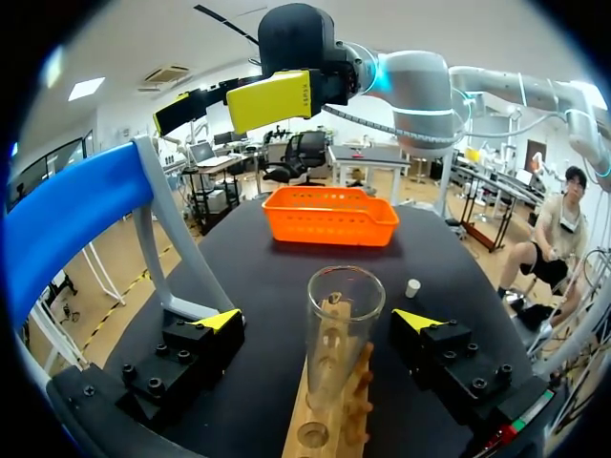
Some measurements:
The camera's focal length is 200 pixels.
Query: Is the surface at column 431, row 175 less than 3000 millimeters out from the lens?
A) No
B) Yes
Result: A) No
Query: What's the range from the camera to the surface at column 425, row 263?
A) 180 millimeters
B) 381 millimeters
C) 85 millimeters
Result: B) 381 millimeters
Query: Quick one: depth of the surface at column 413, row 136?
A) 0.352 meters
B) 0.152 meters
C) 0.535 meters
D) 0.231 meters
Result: D) 0.231 meters
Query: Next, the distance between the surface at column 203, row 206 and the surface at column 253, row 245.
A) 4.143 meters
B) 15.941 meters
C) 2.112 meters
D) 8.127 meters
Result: C) 2.112 meters
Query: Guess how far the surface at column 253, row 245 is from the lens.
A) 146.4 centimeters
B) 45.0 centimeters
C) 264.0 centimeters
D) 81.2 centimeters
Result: B) 45.0 centimeters
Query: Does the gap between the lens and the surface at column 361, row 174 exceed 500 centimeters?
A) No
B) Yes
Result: A) No
